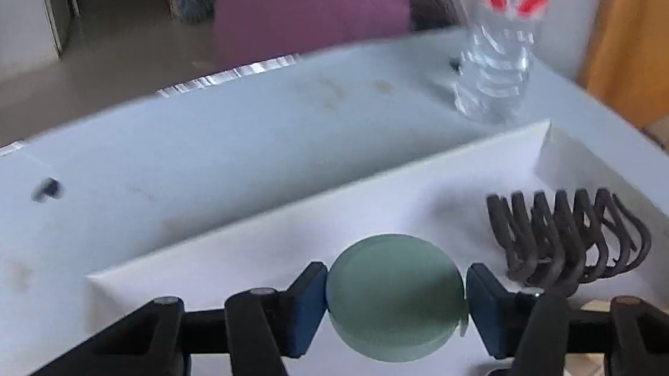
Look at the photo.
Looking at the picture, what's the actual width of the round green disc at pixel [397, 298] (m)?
0.041m.
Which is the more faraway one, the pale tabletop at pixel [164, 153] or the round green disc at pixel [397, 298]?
The pale tabletop.
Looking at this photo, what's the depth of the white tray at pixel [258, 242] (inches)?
8.7in.
